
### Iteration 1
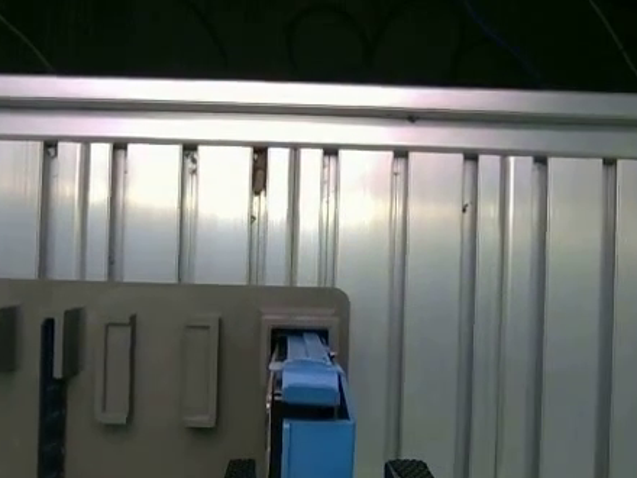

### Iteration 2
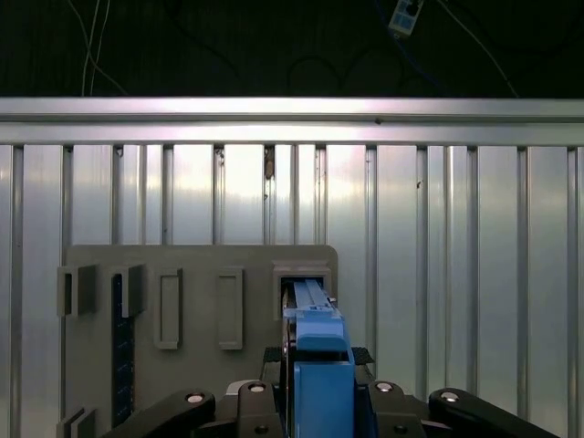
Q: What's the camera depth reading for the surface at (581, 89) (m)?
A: The camera is 1.130 m from the surface at (581, 89).
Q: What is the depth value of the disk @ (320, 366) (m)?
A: Estimated at 0.124 m.
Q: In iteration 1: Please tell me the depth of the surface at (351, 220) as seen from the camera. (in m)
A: Roughly 0.330 m from the viewpoint.
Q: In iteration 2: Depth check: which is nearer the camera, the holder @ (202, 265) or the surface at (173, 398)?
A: The closer one is the surface at (173, 398).
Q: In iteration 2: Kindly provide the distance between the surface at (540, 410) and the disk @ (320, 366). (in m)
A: Roughly 0.264 m in a straight line.
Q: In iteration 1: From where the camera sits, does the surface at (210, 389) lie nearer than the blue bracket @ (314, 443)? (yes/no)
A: No.
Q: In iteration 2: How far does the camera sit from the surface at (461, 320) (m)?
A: I'd estimate 0.284 m.
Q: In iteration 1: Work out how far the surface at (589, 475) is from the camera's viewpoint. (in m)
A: Around 0.330 m.
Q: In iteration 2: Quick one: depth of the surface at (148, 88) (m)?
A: It's roughly 1.130 m from the lens.
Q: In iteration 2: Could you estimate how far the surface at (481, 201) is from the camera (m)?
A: About 0.285 m.
